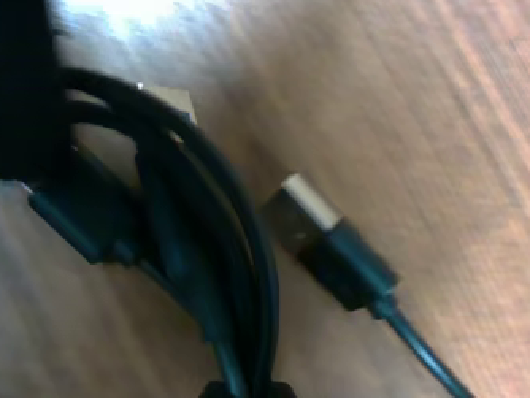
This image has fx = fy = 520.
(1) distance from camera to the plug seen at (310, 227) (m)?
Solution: roughly 0.102 m
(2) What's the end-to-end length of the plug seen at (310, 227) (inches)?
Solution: roughly 1.2 in
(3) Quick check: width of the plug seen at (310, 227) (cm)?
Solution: roughly 1.2 cm
